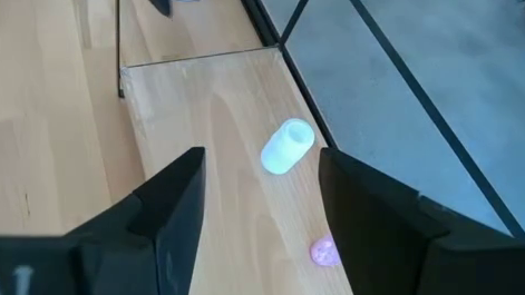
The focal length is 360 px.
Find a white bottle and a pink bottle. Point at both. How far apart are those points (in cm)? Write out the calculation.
White bottle: at (288, 145), depth ≈ 32.6 cm
Pink bottle: at (323, 251), depth ≈ 31.8 cm
Difference across the image ≈ 9.9 cm
Depth difference = 32.6 − 31.8 = 0.8 cm
Total distance = √(difference across the image² + depth difference²) = √(9.9² + 0.8²) = 9.9 cm
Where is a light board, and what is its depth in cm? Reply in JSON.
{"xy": [203, 109], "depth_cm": 38.4}
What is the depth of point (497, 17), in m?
2.380
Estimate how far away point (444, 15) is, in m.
2.249
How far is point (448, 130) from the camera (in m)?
1.735
